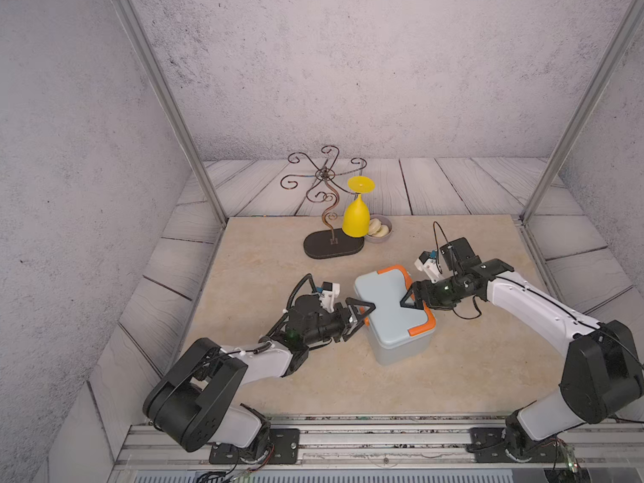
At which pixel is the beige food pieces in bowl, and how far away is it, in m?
(377, 228), 1.115 m
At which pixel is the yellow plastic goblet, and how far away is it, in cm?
(355, 221), 92.9 cm
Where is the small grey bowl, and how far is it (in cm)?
(385, 221), 114.1 cm
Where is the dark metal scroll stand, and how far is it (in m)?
(333, 243), 1.134 m
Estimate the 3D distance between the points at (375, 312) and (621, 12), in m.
0.93
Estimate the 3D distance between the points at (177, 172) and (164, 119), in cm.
15.5
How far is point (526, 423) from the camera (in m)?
0.63
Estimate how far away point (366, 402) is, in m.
0.81
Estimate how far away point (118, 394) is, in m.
0.72
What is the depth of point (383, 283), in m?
0.87
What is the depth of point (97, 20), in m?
0.68
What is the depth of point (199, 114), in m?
0.96
